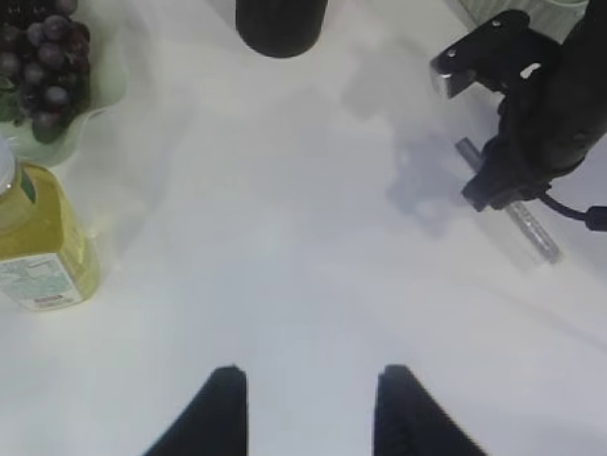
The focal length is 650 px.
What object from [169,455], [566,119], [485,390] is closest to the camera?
[169,455]

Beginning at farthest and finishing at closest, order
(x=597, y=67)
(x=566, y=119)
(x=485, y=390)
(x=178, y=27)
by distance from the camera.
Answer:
(x=178, y=27), (x=485, y=390), (x=566, y=119), (x=597, y=67)

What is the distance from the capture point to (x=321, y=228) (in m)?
0.539

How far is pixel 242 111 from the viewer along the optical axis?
56.9 centimetres

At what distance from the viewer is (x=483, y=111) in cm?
60.2

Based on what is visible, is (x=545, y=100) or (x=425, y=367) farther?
(x=425, y=367)

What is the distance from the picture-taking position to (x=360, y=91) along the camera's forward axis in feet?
1.942

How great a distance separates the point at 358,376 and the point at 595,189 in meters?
0.279

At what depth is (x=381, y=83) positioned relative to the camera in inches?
23.55

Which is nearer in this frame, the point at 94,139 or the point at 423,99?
the point at 94,139

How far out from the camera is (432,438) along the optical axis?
0.296 feet

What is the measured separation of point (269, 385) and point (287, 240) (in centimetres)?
11.8

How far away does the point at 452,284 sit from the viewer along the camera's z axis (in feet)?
1.761

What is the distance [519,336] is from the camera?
528 millimetres

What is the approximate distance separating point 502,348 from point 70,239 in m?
0.340

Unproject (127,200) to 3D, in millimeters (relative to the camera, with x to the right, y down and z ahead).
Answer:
(-143, -22, 526)

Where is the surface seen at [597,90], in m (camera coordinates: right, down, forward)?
(0.169, -0.079, 0.377)

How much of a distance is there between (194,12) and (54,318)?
0.300m

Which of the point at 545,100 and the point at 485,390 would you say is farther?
the point at 485,390

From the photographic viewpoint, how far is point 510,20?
42.7cm

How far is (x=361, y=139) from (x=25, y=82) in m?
0.275

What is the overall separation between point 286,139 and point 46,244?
24.7cm

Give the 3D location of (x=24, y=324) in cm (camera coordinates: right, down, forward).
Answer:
(-20.7, 7.2, 48.1)
